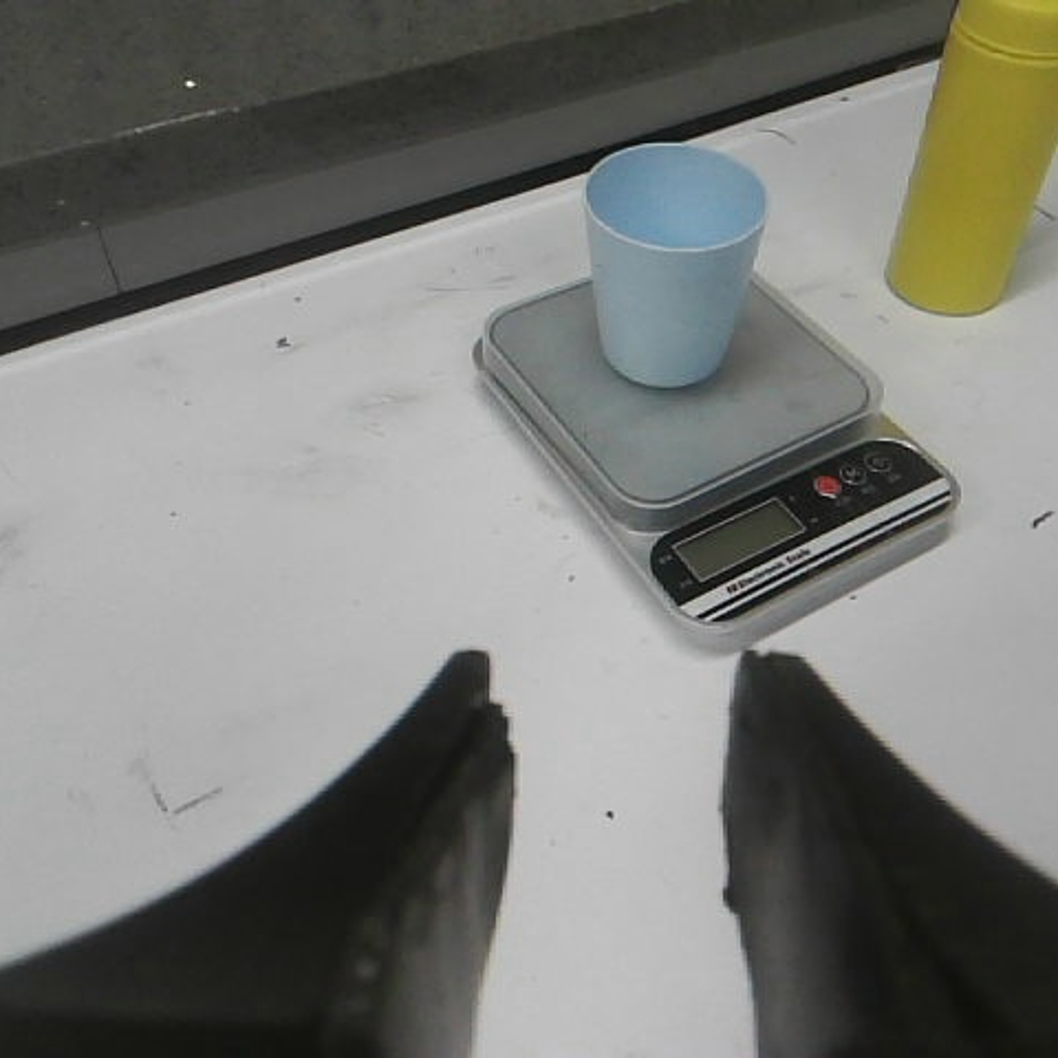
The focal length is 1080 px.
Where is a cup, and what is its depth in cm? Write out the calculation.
Pixel: (675, 210)
Edges: (675, 144), (675, 386)
Span in pixels = 386 - 144 = 242 px
Actual span ≈ 10.1 cm
Distance = focal length · actual span / span in pixels = 1080 · 10.1 / 242 = 45.1 cm
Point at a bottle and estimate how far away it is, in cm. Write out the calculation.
Pixel: (1017, 54)
Edges: (924, 128), (1047, 165)
Span in pixels = √((1047 - 924)² + (165 - 128)²) = 128 px
Actual span ≈ 6.0 cm
Distance = focal length · actual span / span in pixels = 1080 · 6.0 / 128 = 50.6 cm
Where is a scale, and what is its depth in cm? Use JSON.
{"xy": [757, 490], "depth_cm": 45.7}
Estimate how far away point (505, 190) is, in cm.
64.0
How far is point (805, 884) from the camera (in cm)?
8.3
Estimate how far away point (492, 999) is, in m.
0.337
